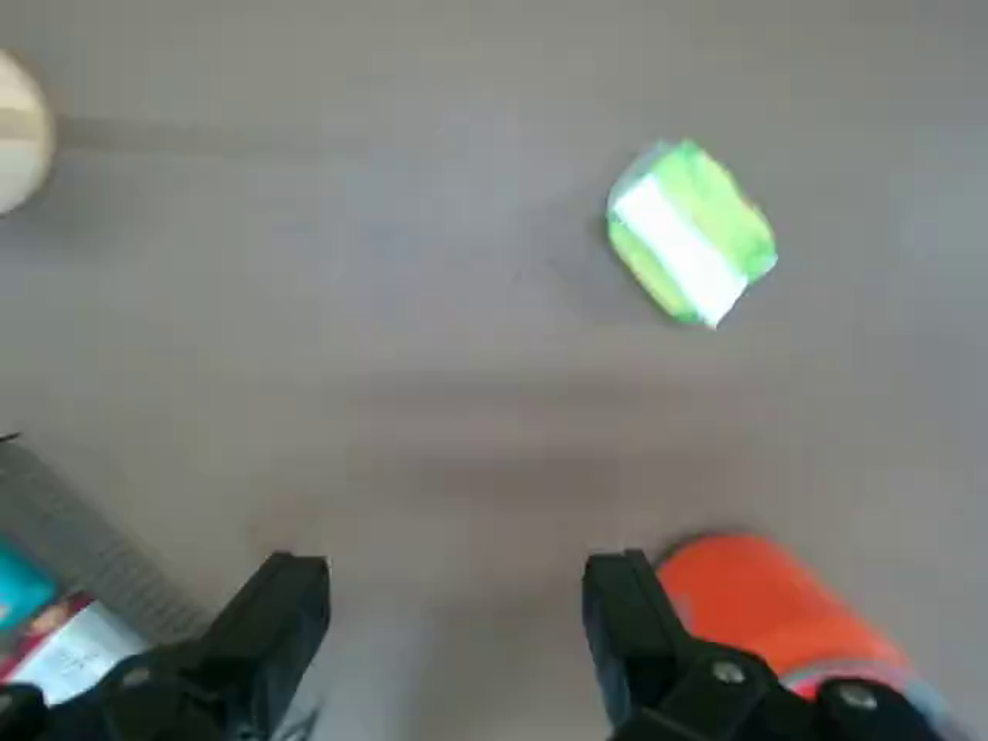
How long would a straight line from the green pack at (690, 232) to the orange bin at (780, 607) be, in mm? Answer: 310 mm
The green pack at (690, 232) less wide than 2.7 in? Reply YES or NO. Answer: NO
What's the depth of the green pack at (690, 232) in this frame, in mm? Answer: 505 mm
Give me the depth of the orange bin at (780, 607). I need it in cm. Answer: 46 cm
